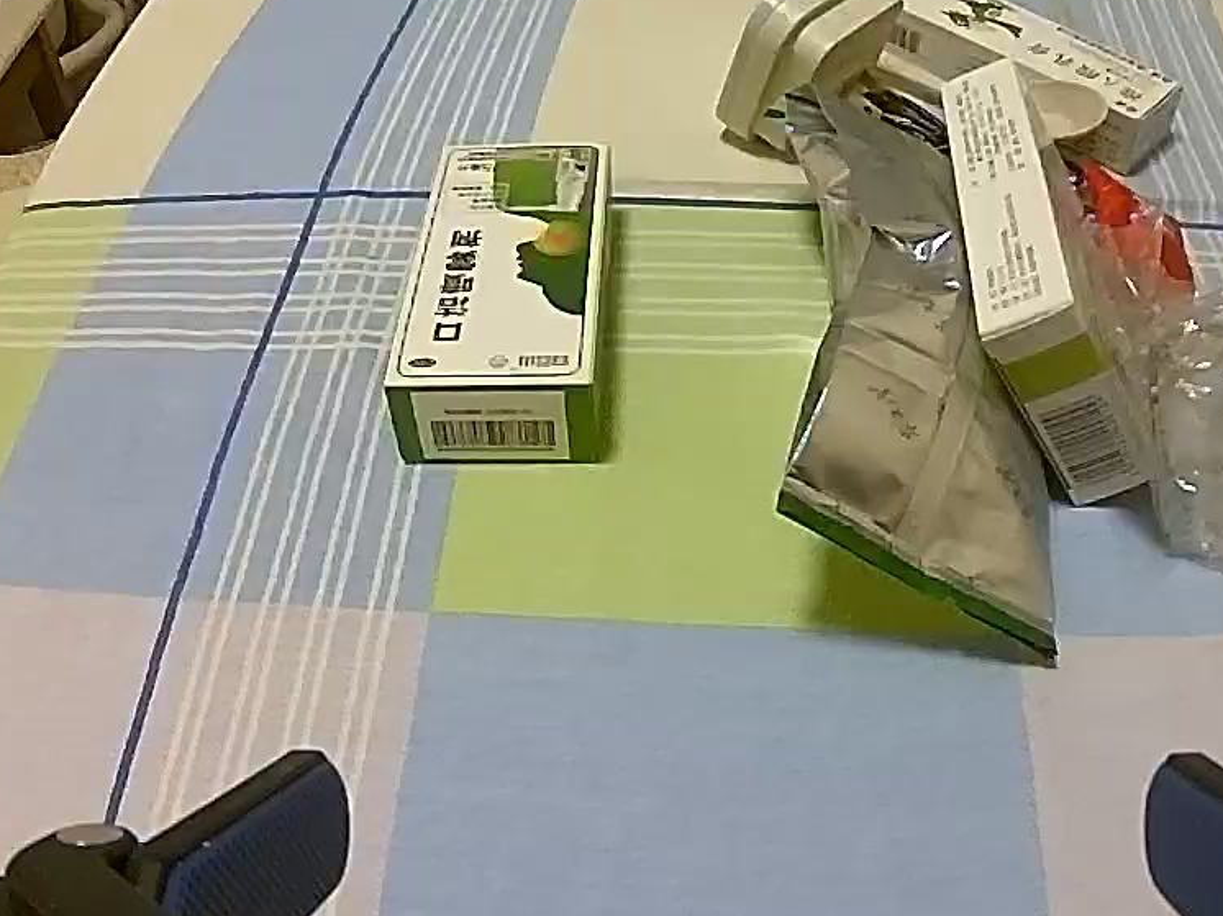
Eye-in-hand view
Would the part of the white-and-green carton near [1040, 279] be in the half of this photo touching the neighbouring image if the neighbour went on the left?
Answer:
no
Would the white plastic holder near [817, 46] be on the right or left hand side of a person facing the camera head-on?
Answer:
left
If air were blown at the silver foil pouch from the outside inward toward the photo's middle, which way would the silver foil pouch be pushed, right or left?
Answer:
left
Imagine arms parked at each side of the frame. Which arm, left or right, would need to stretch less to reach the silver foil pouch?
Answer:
right
